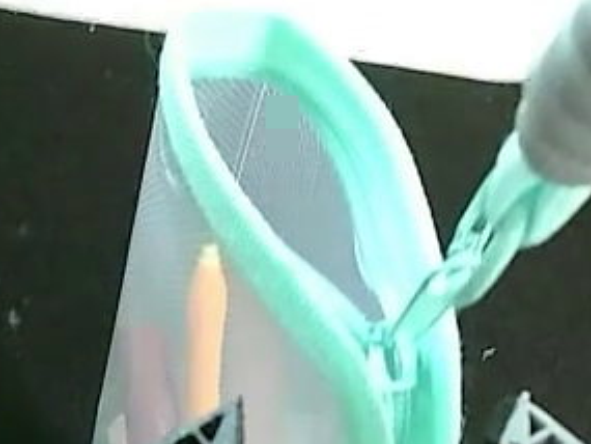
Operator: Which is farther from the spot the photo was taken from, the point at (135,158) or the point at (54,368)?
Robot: point at (135,158)
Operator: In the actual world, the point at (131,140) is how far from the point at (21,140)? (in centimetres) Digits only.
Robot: 4.8
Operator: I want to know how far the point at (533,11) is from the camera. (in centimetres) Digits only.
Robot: 60.9
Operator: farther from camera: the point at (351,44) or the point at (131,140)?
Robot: point at (351,44)
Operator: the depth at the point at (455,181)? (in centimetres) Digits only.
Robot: 47.5
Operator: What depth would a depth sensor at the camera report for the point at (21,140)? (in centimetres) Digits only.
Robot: 41.9
